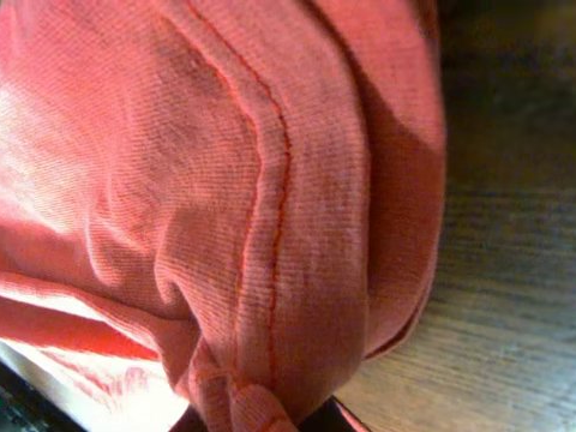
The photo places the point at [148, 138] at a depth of 8.3 cm.
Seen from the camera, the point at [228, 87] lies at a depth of 6.7 cm.
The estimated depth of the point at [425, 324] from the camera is 7.1 cm.
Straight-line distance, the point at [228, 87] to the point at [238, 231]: 2.7 cm.
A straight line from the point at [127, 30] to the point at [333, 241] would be 5.6 cm long.
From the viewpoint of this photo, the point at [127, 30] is 7.3 cm away.
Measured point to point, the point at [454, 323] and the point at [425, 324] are 0.5 cm apart.
